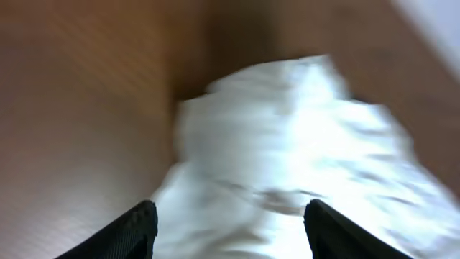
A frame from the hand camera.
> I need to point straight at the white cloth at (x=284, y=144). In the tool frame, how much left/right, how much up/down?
right by 62mm, down by 62mm
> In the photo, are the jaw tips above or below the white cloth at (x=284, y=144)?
below
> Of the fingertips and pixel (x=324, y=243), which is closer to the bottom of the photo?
pixel (x=324, y=243)
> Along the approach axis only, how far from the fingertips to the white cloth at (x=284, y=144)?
165mm
